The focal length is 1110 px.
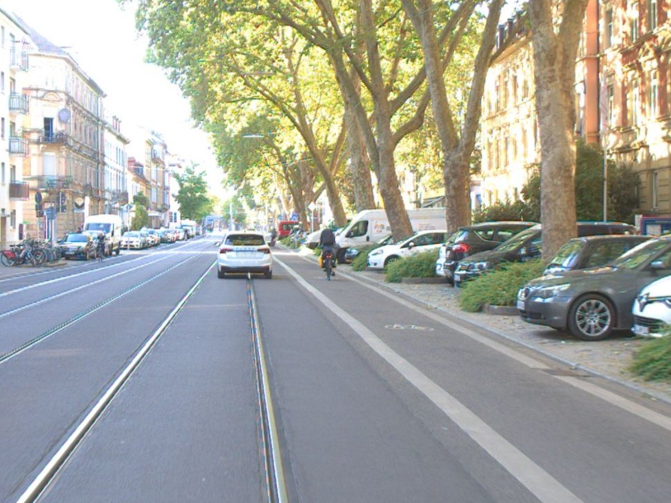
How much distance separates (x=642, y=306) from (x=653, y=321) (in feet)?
0.77

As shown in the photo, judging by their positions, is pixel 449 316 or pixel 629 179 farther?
pixel 629 179

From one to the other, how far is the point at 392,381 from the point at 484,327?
736 cm

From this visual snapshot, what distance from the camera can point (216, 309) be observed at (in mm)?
20139

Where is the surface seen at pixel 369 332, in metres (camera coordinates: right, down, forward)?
(0.49, 1.15, 16.59)

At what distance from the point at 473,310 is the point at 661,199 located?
26.3 m

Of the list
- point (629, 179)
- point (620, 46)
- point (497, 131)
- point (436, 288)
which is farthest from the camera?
point (497, 131)

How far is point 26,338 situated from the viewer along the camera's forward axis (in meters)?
14.9

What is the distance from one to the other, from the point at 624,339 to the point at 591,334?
62 cm

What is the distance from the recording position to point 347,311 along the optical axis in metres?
20.4

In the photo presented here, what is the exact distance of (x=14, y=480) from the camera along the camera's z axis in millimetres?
6590

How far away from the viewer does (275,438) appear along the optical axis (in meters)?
8.18

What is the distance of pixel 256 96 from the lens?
2833 inches

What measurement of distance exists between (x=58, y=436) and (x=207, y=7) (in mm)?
36576

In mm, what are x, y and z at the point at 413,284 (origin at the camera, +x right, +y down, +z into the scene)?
(2102, 861, 30174)

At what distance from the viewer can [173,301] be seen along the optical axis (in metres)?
22.0

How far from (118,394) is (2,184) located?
2389 inches

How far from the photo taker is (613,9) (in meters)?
51.9

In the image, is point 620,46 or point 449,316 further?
point 620,46

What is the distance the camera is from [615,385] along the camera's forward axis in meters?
11.7

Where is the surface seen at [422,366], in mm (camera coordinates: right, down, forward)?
(982, 1248, 12648)

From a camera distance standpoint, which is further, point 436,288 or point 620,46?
point 620,46

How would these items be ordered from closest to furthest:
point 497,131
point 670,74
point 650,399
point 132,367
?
point 650,399, point 132,367, point 670,74, point 497,131
